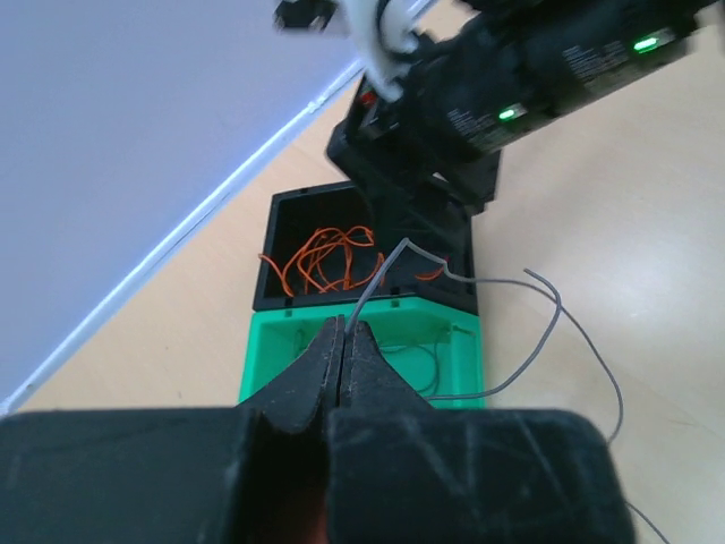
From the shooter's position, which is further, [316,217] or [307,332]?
[316,217]

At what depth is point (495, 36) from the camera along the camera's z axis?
18.8 centimetres

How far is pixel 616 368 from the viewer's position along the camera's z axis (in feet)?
1.09

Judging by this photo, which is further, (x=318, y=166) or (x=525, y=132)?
(x=318, y=166)

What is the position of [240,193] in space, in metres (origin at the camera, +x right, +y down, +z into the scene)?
(-0.156, -0.107, 0.554)

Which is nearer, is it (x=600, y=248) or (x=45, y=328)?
(x=600, y=248)

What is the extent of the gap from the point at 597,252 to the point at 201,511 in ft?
1.33

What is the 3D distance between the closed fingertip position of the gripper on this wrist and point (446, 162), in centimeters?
11.8

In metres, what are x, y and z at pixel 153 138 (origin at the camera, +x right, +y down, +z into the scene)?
(-0.235, -0.154, 0.487)

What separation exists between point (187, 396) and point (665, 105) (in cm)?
54.4

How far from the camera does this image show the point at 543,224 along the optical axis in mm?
404

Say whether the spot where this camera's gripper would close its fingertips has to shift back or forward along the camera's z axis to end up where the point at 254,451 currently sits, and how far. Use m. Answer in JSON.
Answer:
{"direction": "back", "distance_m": 0.110}

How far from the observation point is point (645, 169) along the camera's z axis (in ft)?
1.30

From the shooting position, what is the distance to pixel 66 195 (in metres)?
0.46

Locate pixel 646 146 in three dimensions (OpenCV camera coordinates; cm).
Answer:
(25.9, -12.1, 40.5)

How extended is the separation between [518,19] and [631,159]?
288 millimetres

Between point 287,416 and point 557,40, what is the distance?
7.00 inches

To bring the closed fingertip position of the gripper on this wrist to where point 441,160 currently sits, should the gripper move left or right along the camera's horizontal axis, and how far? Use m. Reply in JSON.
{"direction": "right", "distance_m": 0.044}

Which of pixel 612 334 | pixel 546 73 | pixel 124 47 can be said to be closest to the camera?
pixel 546 73

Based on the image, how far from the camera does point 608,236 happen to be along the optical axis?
0.38 metres

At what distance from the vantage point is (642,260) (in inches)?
14.22

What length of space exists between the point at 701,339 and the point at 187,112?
533 mm

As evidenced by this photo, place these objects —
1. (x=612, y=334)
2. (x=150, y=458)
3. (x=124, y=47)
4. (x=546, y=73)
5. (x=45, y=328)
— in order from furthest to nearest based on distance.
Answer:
(x=45, y=328)
(x=124, y=47)
(x=612, y=334)
(x=546, y=73)
(x=150, y=458)

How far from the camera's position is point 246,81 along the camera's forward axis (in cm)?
52.0

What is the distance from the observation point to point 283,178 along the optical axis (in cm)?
54.1

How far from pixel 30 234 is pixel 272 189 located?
0.846ft

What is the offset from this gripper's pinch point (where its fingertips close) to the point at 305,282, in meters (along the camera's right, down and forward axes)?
(-0.054, -0.012, 0.288)
